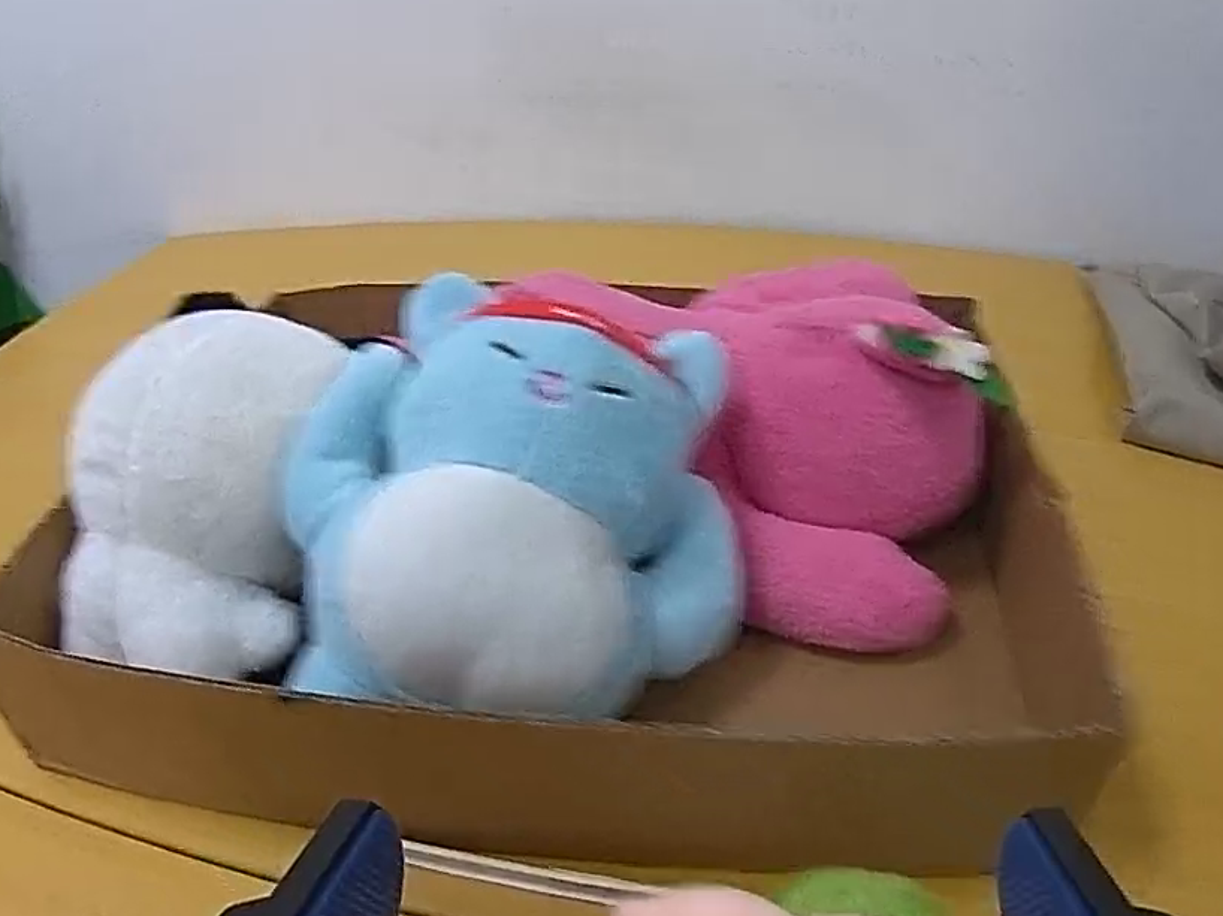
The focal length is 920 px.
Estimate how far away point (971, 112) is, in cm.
79.7
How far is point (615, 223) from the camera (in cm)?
91.6
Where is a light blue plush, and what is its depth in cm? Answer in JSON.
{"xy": [555, 407], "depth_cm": 30.6}
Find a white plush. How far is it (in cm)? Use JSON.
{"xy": [181, 568], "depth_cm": 31.8}
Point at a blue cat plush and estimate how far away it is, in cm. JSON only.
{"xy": [506, 528], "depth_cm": 29.1}
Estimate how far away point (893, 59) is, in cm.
77.8
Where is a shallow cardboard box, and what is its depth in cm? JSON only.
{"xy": [787, 756], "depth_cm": 26.0}
